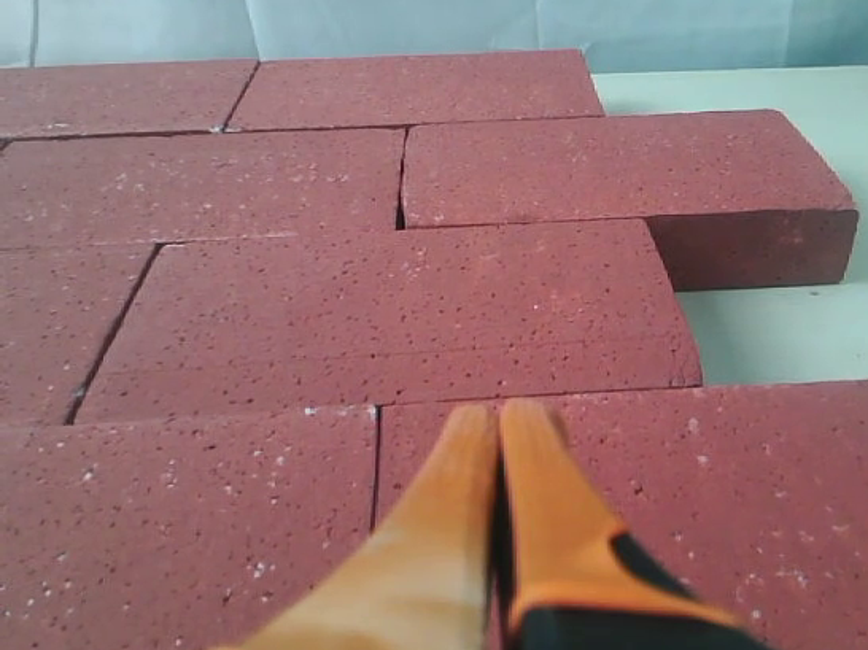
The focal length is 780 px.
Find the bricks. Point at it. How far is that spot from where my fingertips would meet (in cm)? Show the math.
Where the fingertips would meet: at (502, 460), depth ≈ 12.0 cm
Bricks: at (398, 309), depth ≈ 33.7 cm
Ahead = object depth - fingertip depth = 33.7 - 12.0 = 21.7 cm
Right of the fingertips ≈ -4.6 cm
Down from the fingertips ≈ -0.8 cm
Total distance = sqrt(ahead^2 + right^2 + down^2) = sqrt(21.7^2 + (-4.6)^2 + (-0.8)^2) = 22.2 cm
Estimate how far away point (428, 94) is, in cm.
52.1
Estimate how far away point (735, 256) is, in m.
0.410
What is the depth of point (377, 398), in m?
0.294
